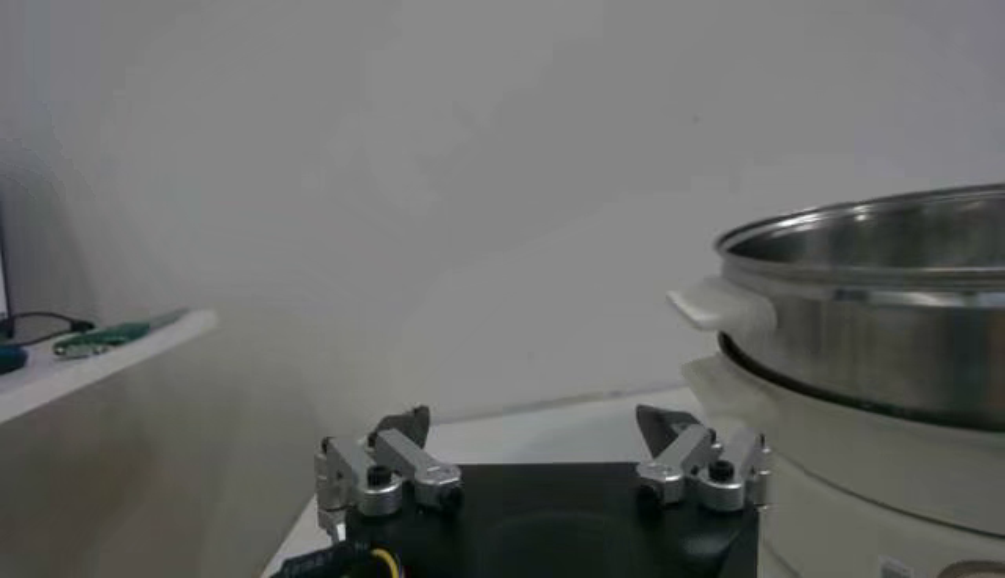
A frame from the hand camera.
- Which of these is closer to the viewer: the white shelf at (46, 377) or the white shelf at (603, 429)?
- The white shelf at (46, 377) is closer to the camera.
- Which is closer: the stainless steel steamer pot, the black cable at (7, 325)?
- It looks like the stainless steel steamer pot is nearer.
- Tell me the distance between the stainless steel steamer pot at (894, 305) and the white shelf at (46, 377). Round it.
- Roughly 54 cm in a straight line.
